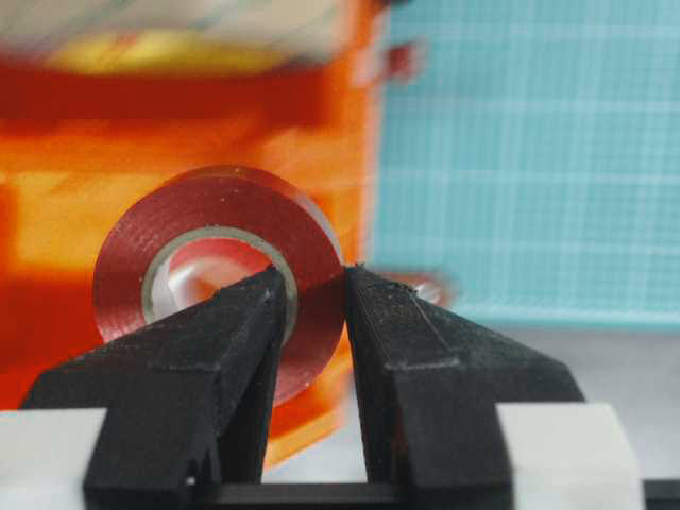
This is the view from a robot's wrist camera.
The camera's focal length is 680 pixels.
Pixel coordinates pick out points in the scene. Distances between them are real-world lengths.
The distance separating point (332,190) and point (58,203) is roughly 13 cm.
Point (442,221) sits 51 cm from the camera.
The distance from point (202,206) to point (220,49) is 12 cm.
